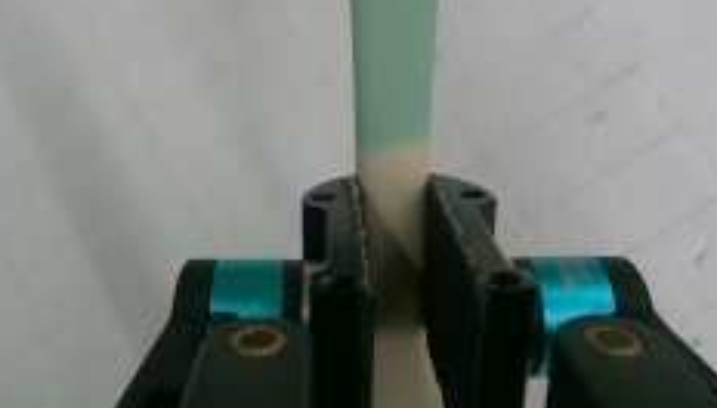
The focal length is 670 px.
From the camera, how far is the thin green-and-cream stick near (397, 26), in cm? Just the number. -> 9.6
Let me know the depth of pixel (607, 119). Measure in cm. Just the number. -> 17.7
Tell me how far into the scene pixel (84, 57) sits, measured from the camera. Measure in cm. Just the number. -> 18.6
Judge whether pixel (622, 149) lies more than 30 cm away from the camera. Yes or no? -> no
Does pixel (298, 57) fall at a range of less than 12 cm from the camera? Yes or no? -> no
